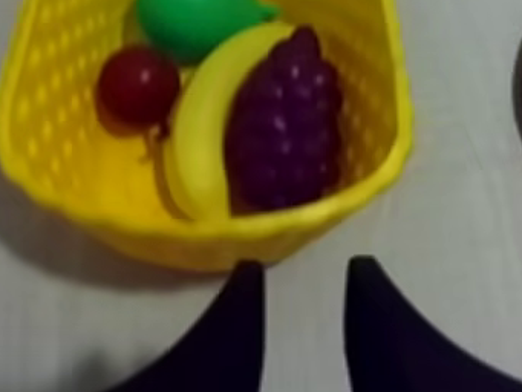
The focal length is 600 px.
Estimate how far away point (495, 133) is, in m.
0.35
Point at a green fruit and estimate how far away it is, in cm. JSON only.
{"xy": [198, 5], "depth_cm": 33.4}
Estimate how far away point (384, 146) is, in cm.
24.8
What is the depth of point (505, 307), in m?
0.30
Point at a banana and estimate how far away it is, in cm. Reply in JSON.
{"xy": [193, 147], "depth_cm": 29.7}
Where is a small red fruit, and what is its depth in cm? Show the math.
Position in the image: (140, 81)
Opposite edges: (121, 122), (154, 51)
Apparent size = √((154 − 121)² + (122 − 51)²) = 78 px
True size ≈ 4.4 cm
Distance from the camera = focal length × true size / apparent size = 600 × 4.4 / 78 = 33.8 cm
